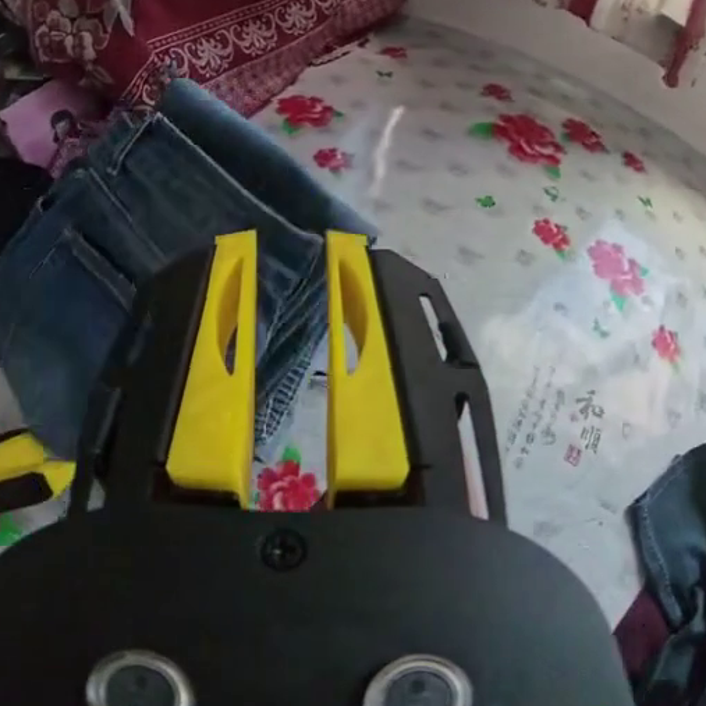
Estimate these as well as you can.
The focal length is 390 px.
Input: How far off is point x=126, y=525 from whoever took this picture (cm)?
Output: 5.0 centimeters
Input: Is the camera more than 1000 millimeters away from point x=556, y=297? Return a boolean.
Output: false
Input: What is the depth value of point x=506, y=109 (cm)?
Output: 77.8 centimeters
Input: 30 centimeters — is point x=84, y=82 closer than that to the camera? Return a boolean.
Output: false
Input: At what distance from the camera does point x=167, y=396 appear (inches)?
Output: 2.8 inches
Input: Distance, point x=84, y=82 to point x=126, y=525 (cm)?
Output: 71.8 centimeters
